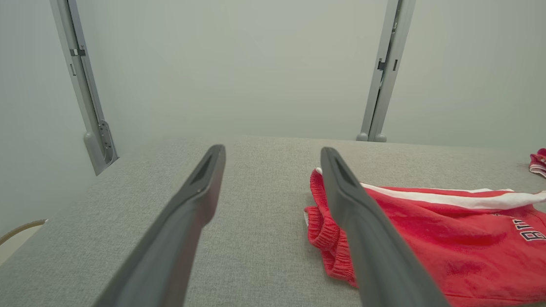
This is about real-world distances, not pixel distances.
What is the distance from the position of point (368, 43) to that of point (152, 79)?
0.73m

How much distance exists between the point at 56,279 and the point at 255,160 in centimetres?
29.0

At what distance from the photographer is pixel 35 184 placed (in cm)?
58.4

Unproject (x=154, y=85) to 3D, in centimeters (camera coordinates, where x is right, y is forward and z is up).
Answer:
(-41.8, 81.7, 24.1)

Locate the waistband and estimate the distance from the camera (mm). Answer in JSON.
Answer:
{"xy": [326, 236], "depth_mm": 234}

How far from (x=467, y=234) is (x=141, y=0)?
932 mm

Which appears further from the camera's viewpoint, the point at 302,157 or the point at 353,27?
the point at 353,27

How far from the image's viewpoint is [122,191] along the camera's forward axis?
346 millimetres

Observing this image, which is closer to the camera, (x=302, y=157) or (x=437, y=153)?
(x=302, y=157)

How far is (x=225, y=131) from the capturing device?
2.942 ft

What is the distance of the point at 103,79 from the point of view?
809 millimetres

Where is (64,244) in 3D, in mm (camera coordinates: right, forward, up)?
(-239, 264, -106)

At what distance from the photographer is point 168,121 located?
882 millimetres

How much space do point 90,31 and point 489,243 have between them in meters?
1.08

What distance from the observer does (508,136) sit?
870 mm

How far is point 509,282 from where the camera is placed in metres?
0.21

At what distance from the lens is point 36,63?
0.55 m
